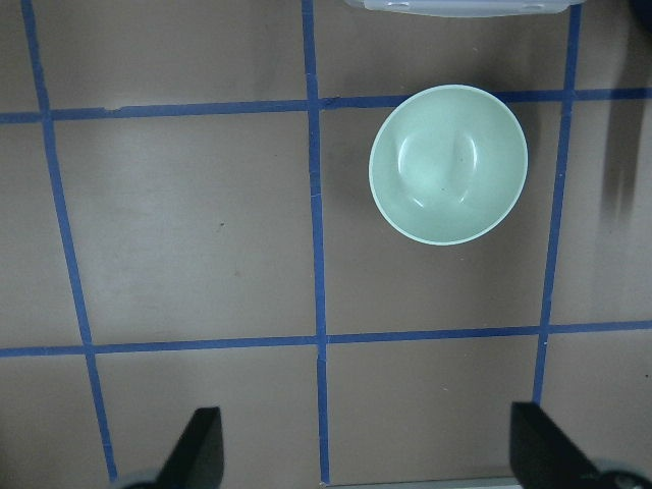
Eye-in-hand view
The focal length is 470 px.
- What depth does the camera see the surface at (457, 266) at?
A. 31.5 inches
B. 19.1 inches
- B
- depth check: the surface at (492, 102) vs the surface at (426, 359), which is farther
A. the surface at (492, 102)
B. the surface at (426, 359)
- B
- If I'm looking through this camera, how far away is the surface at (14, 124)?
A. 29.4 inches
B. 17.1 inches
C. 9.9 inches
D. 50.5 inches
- B
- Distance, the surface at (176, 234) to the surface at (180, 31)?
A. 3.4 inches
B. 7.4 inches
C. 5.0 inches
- B
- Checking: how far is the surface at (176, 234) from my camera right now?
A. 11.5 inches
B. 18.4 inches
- B
